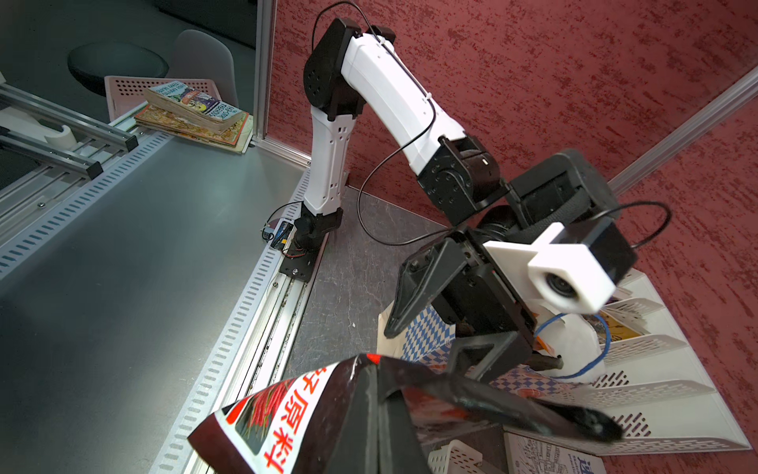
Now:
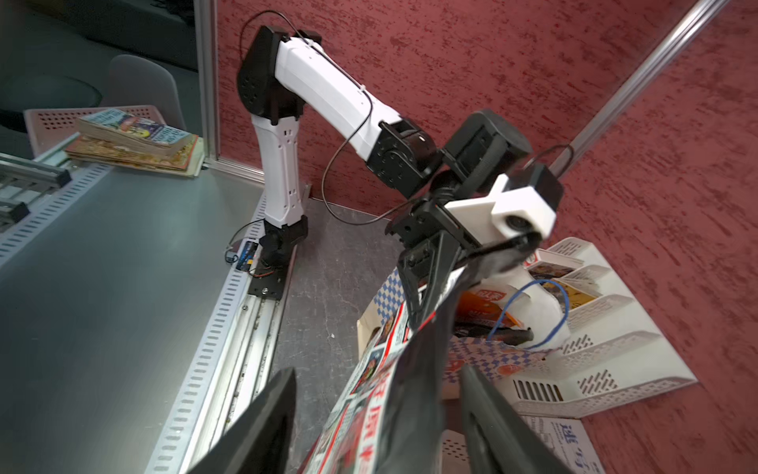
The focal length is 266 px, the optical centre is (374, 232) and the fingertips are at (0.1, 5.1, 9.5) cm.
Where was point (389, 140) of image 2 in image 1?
[448, 159]
